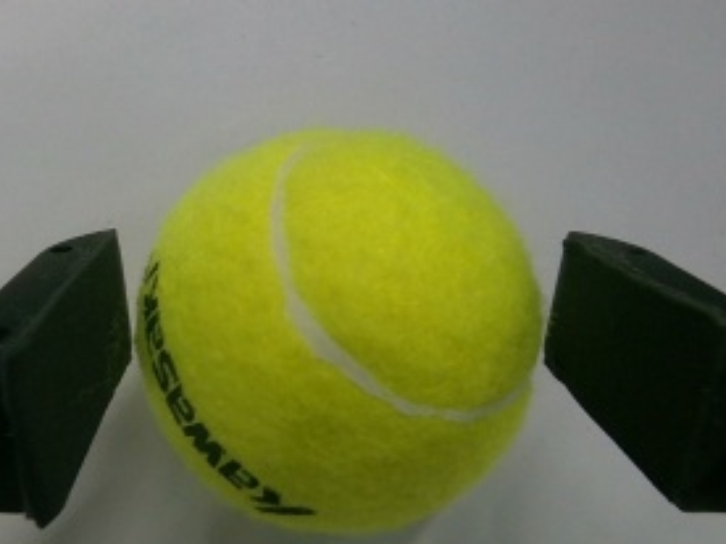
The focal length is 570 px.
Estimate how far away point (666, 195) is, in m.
0.177
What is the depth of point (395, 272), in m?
0.072
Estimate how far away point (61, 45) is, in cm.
15.0
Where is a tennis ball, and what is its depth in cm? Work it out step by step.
Location: (338, 321)
Endpoints: (138, 331), (540, 331)
Size in pixels = 540 - 138 = 402 px
Physical size ≈ 5.3 cm
Distance from the camera = focal length * physical size / size in pixels = 570 * 5.3 / 402 = 7.5 cm
